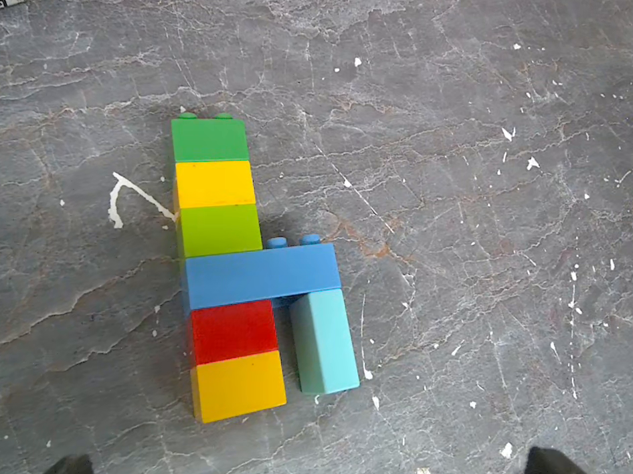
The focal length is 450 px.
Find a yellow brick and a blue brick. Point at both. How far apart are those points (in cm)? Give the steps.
Yellow brick: pixel (237, 386), depth ~ 16.7 cm
Blue brick: pixel (322, 333), depth ~ 18.4 cm
Offset in the image plane ~ 3.5 cm
Depth offset = 18.4 - 16.7 = 1.7 cm
Distance = sqrt(offset in the image plane**2 + depth offset**2) = sqrt(3.5**2 + 1.7**2) = 3.9 cm
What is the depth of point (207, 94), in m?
0.23
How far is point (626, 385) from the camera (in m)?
0.27
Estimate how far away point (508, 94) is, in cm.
31.1
